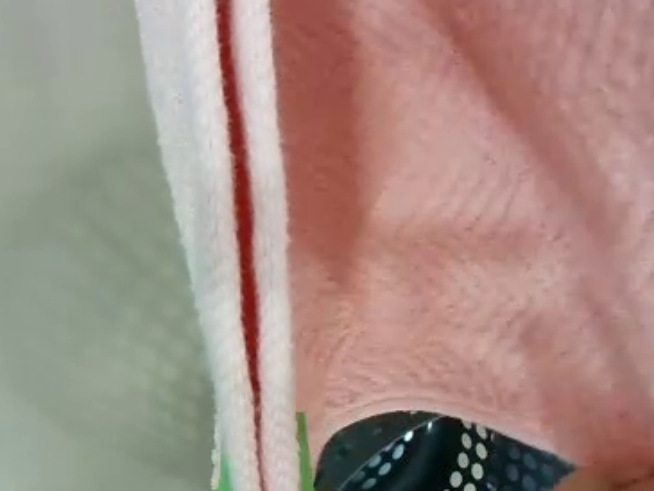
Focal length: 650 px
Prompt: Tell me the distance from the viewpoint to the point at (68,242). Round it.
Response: 45 cm

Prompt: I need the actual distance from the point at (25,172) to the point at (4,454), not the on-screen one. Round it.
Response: 23 cm

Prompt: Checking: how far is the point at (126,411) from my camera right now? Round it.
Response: 49 cm

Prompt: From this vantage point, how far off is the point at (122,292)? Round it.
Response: 47 cm

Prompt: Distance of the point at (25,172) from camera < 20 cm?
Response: No

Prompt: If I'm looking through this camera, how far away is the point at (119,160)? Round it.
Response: 45 cm

